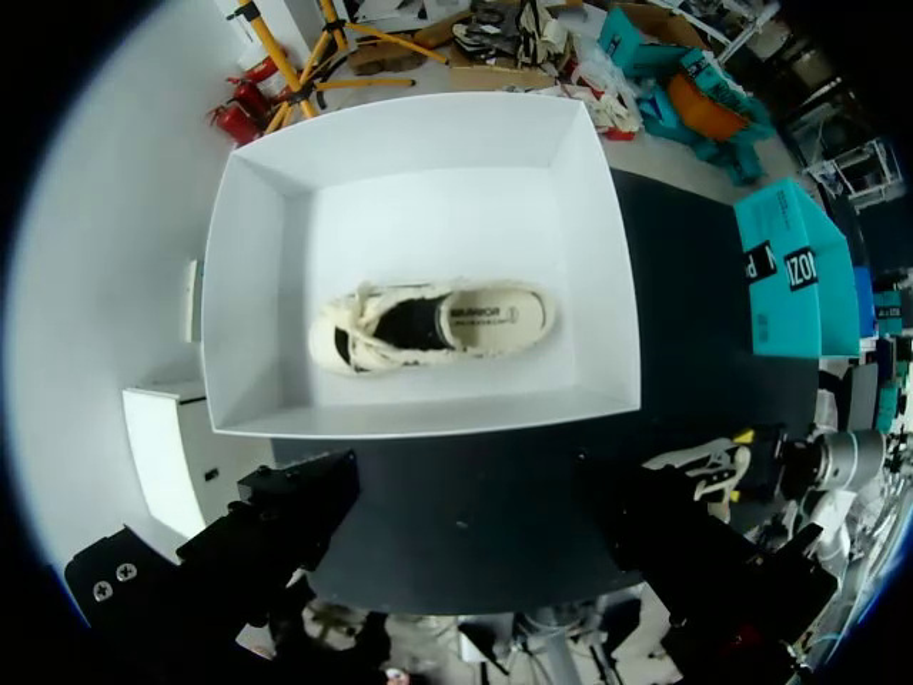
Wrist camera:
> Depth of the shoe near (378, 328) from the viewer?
Roughly 28.3 cm.
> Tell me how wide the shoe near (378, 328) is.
Just about 6.8 cm.
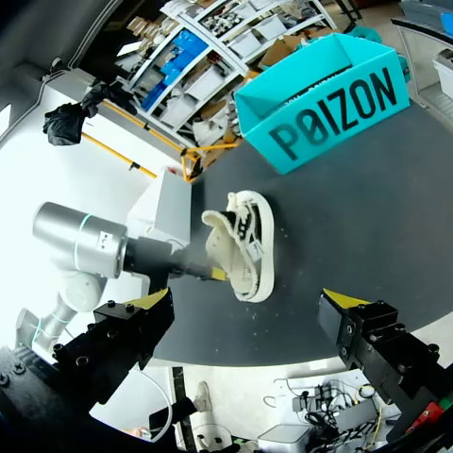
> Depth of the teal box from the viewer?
Roughly 28.2 cm.
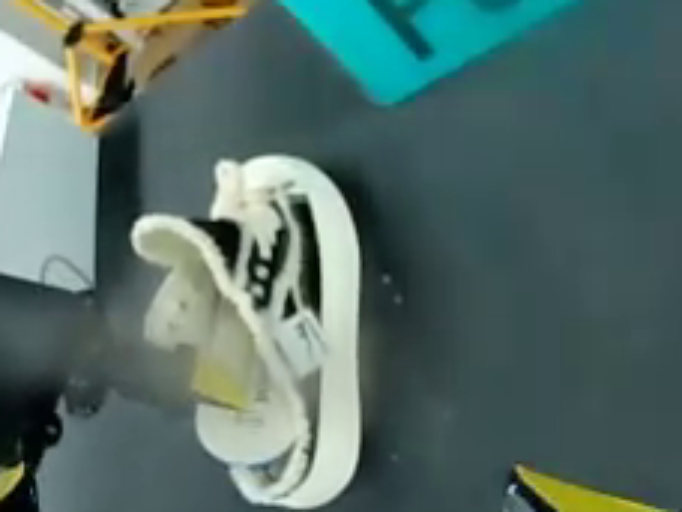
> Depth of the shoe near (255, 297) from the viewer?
Roughly 37.8 cm.
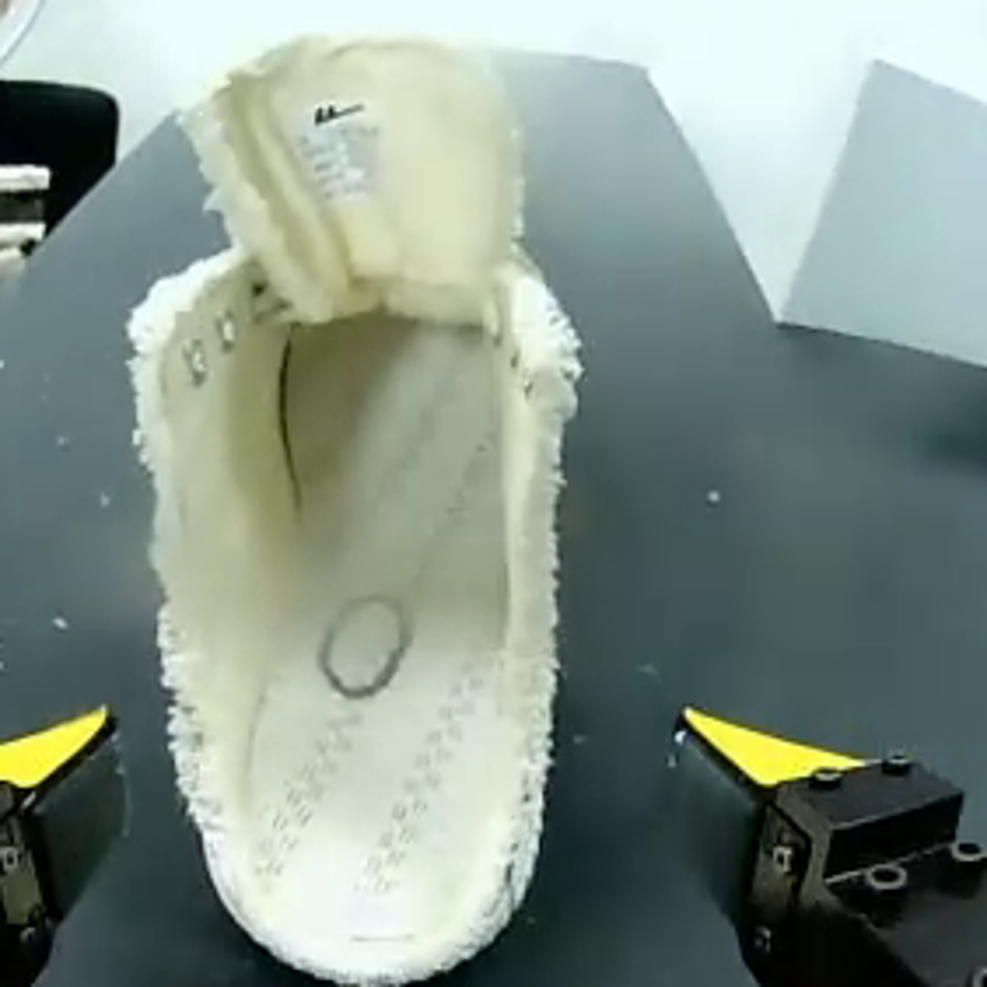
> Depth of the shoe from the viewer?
Roughly 15.6 cm.
